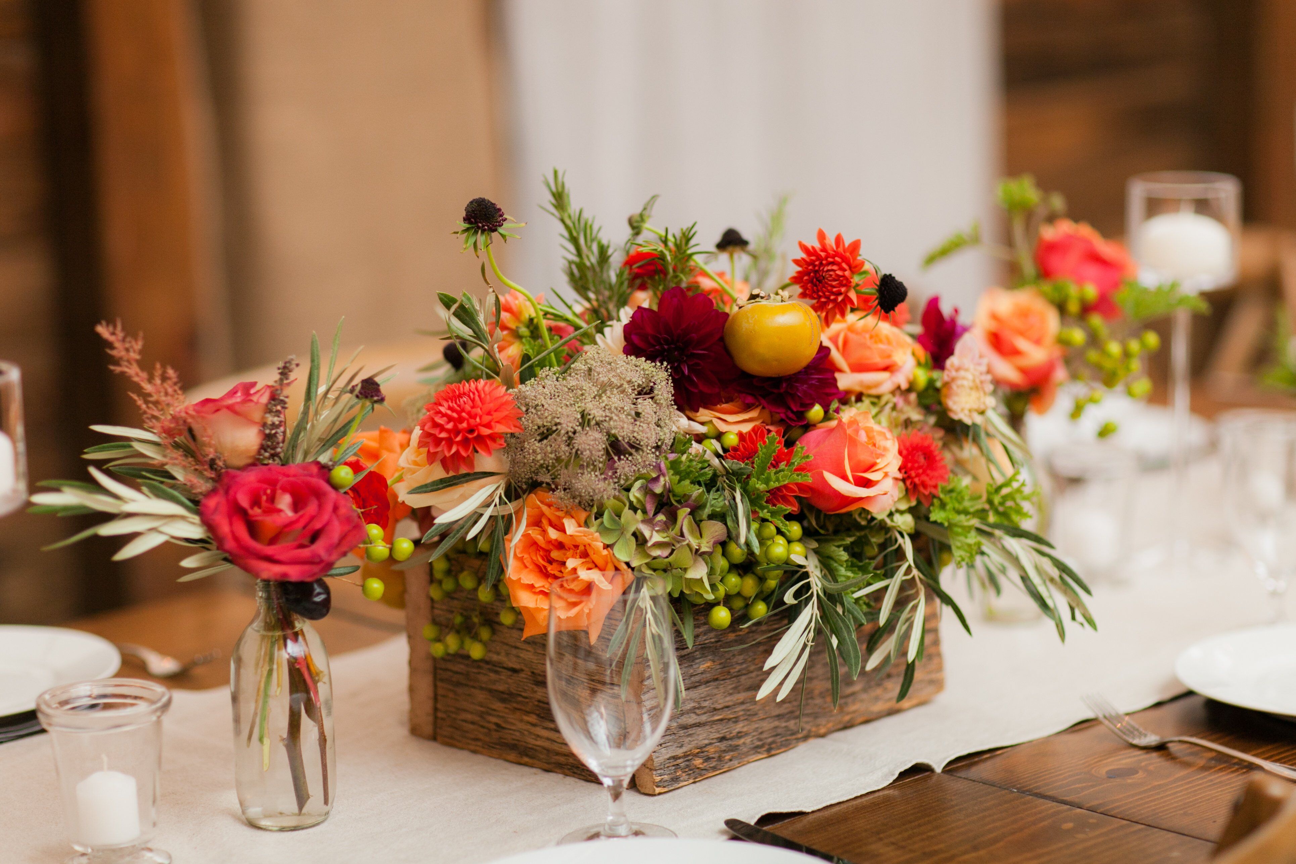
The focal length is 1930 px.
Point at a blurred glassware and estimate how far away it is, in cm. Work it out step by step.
Location: (1191, 260)
Opposite edges: (1180, 568), (1184, 171)
Size in the image = √((1184 − 1180)² + (568 − 171)²) = 397 px
Actual size ≈ 31.8 cm
Depth = focal length × actual size ÷ size in the image = 1930 × 31.8 ÷ 397 = 154.6 cm
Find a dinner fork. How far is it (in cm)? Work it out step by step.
Location: (165, 661)
Opposite edges: (117, 649), (218, 657)
Size in the image = √((218 − 117)² + (657 − 649)²) = 101 px
Actual size ≈ 6.9 cm
Depth = focal length × actual size ÷ size in the image = 1930 × 6.9 ÷ 101 = 131.9 cm
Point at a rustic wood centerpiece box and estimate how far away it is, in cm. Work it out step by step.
Location: (693, 727)
Opposite edges: (410, 688), (939, 692)
Size in the image = √((939 − 410)² + (692 − 688)²) = 529 px
Actual size ≈ 31.9 cm
Depth = focal length × actual size ÷ size in the image = 1930 × 31.9 ÷ 529 = 116.4 cm
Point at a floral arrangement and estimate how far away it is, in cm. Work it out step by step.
Location: (728, 446)
Opposite edges: (412, 425), (1024, 461)
Size in the image = √((1024 − 412)² + (461 − 425)²) = 613 px
Actual size ≈ 35.7 cm
Depth = focal length × actual size ÷ size in the image = 1930 × 35.7 ÷ 613 = 112.4 cm
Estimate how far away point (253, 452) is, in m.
1.03
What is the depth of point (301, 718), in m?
1.06
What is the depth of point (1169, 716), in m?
1.21
